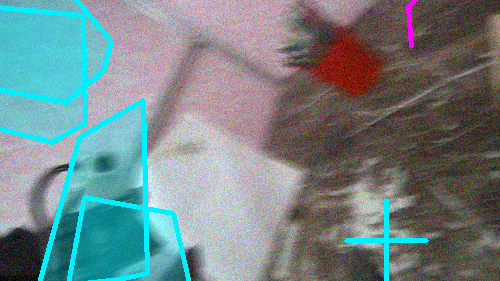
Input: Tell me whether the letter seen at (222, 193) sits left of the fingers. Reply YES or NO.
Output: YES.
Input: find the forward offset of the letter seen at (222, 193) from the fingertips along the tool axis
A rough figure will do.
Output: Approx. 87 mm.
